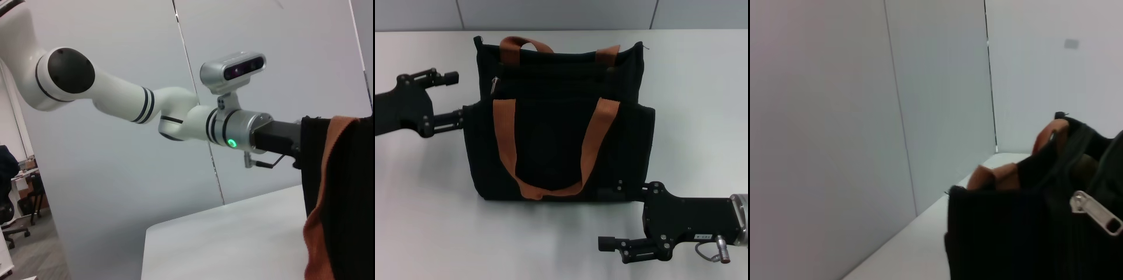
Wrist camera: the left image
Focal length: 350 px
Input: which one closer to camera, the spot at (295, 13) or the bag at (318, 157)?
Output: The bag at (318, 157), it seems.
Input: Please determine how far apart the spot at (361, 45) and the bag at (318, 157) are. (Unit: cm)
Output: It comes to 59.6 cm.
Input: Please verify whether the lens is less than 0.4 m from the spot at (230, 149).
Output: No
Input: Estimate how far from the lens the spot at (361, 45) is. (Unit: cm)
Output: About 84.7 cm.
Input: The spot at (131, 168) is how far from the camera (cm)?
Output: 83.1 cm, roughly.
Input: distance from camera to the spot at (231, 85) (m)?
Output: Estimated at 0.491 m.
